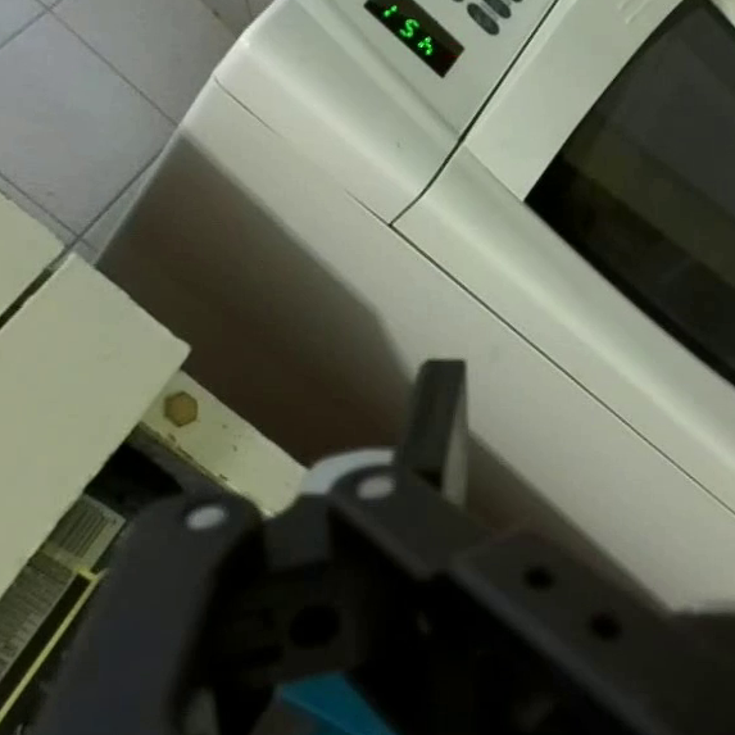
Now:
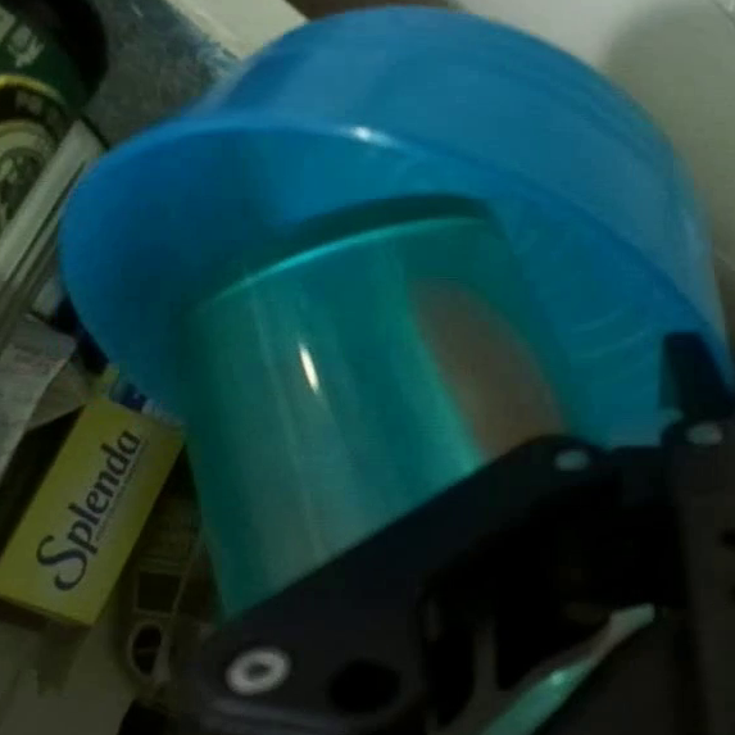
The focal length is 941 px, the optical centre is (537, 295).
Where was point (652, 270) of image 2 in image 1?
out of view
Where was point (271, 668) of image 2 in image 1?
on the gripper
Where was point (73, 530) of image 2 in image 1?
out of view
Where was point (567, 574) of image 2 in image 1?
on the gripper
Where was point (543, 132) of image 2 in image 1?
out of view
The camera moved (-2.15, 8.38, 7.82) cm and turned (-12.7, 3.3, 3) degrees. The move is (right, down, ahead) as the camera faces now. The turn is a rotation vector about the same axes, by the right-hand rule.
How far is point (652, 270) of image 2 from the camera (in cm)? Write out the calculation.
Same point in image 1: out of view, so can't triangulate
Depth ≈ 14.0 cm
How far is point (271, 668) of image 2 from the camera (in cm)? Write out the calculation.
Same point in image 1: it moves with the camera, so can't triangulate
Depth ≈ 8.5 cm
